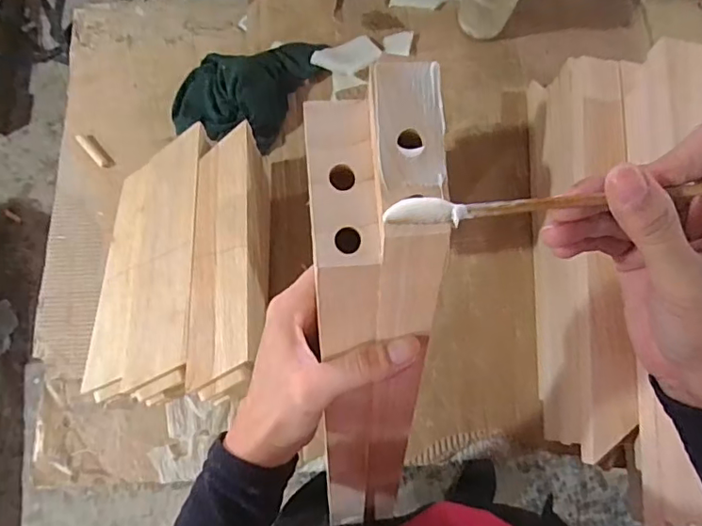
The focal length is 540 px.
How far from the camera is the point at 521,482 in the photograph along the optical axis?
1.314 meters

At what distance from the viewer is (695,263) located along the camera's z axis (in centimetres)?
22.1

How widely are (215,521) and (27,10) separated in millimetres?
1678

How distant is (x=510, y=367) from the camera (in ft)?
2.297

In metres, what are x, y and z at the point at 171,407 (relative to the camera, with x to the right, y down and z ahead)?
(-0.221, 0.180, 0.691)

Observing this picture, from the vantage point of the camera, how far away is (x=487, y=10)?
28.97 inches

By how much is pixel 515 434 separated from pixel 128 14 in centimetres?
80.0

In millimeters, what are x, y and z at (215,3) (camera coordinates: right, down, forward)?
(-200, -387, 810)

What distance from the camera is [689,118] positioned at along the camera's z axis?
1.602 feet

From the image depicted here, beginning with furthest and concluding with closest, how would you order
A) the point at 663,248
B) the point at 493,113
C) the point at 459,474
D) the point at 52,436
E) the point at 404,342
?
the point at 459,474 > the point at 493,113 > the point at 52,436 > the point at 404,342 > the point at 663,248

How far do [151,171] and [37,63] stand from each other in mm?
1170

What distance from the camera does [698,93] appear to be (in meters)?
0.501

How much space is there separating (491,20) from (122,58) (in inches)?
20.97

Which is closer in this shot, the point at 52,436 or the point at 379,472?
the point at 379,472

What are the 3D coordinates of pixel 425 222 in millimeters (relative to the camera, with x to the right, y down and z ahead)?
(31, -17, 225)

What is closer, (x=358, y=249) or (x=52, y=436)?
(x=358, y=249)

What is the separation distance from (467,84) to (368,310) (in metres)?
0.624

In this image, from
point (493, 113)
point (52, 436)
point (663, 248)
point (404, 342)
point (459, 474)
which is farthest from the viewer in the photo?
point (459, 474)

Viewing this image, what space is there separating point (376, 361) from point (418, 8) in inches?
27.20

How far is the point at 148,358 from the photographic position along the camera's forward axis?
0.572 metres

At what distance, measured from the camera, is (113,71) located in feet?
2.584

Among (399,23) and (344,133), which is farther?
(399,23)

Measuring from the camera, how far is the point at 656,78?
0.521 m
